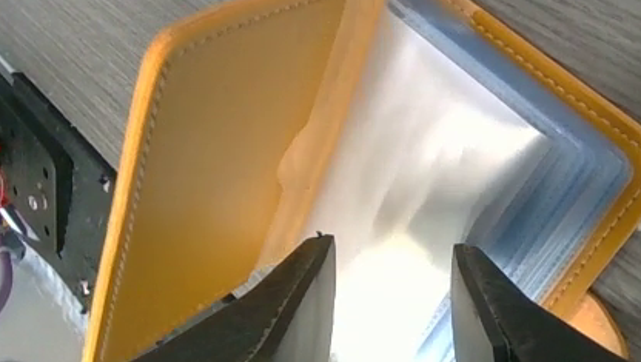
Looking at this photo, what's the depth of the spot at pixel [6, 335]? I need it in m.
Around 0.538 m.

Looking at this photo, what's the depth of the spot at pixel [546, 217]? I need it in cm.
13.8 cm from the camera.

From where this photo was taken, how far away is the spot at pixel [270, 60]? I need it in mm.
Approximately 143 mm.

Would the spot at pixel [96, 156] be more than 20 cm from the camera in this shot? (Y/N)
Y

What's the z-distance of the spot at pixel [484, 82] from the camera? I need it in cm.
About 13.7 cm.

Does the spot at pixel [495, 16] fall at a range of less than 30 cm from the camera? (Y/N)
Y

